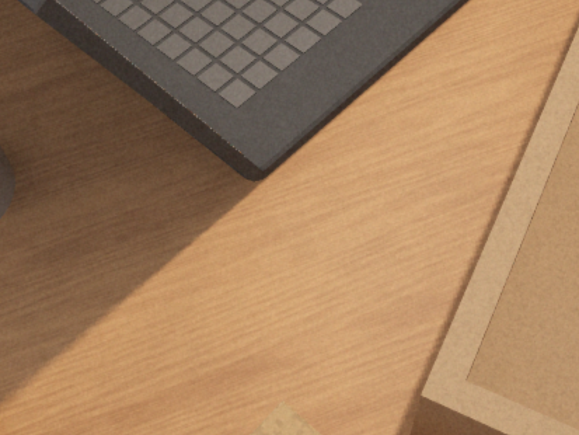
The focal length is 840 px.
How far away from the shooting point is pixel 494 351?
1.384ft

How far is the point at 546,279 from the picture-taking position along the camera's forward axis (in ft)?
1.447

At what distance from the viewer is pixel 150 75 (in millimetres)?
512

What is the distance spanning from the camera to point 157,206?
47.6 cm

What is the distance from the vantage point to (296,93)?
1.639 feet

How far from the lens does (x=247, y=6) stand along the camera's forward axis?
1.767 feet
